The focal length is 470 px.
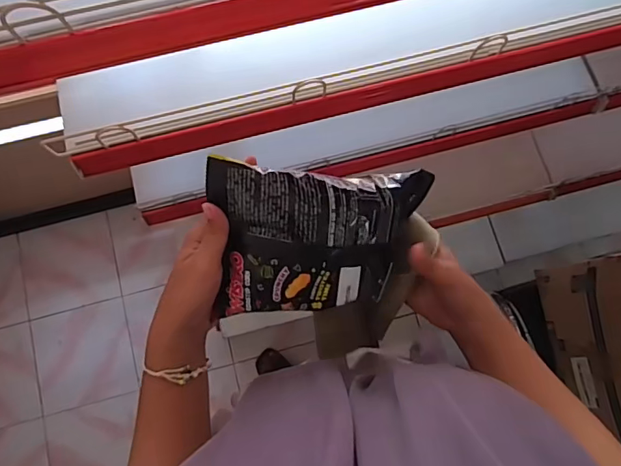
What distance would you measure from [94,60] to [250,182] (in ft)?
0.76

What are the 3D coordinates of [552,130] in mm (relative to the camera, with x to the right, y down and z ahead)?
(548, -232, 1058)

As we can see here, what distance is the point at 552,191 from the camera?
1075mm

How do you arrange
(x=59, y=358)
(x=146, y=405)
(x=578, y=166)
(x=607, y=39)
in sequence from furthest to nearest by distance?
(x=59, y=358)
(x=578, y=166)
(x=607, y=39)
(x=146, y=405)

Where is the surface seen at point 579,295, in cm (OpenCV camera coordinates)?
(49.6, 11.6, 86.3)

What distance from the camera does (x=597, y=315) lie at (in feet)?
2.65

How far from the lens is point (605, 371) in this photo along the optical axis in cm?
80.7

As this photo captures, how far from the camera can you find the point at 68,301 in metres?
1.48

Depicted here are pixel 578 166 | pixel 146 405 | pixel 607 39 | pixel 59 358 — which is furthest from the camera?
pixel 59 358

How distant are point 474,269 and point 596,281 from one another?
0.63 m

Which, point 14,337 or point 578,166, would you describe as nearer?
point 578,166

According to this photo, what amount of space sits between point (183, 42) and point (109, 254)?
1.18m

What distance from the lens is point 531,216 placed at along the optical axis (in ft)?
5.42

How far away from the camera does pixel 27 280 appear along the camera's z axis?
1481 mm

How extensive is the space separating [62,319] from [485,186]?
1297mm

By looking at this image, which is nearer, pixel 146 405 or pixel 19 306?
pixel 146 405

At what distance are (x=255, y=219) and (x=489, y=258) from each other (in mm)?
1198

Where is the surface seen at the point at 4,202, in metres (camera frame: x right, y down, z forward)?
(-1.120, -0.111, 1.709)

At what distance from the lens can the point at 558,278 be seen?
937mm

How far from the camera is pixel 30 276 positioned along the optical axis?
4.877 ft

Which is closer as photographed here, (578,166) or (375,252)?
(375,252)

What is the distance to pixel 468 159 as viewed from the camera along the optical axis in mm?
1102

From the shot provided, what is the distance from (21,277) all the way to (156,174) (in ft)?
3.15
